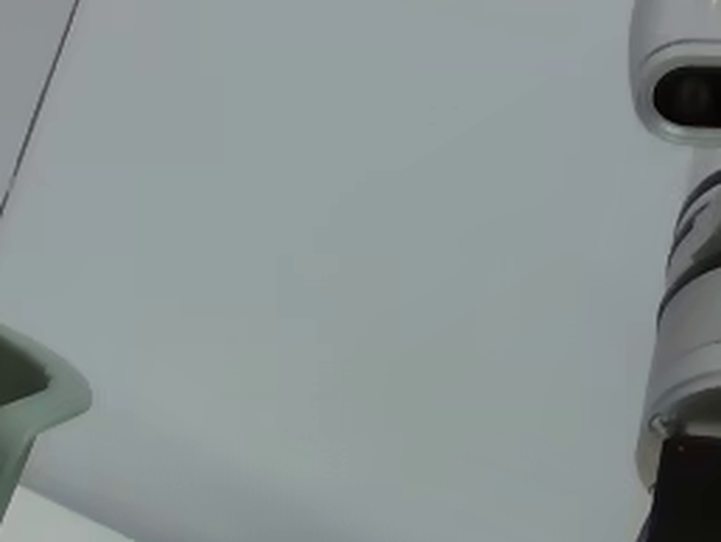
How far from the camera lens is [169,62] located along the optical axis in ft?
3.022

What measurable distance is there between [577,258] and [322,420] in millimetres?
158

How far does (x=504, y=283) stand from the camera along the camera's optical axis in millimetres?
893

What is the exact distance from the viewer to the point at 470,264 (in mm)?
896

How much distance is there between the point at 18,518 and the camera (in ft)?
2.846

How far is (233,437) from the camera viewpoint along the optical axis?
92.1 centimetres

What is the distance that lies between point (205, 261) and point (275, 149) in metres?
0.071

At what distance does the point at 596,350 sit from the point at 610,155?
0.099 metres

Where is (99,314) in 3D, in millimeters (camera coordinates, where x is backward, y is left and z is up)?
(-933, 144, -23)

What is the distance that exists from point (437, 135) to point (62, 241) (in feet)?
0.703

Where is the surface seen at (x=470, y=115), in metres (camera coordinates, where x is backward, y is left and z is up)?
(-0.893, -0.056, 0.079)

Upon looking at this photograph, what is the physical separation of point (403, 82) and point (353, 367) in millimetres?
151

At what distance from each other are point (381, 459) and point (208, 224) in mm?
158

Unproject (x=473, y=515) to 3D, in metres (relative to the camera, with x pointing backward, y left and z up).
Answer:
(-0.899, -0.060, -0.129)

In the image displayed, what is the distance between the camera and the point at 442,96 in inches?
35.25

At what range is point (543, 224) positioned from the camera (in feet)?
2.915

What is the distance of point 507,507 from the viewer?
89.5 centimetres

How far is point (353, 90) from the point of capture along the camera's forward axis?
2.965 feet
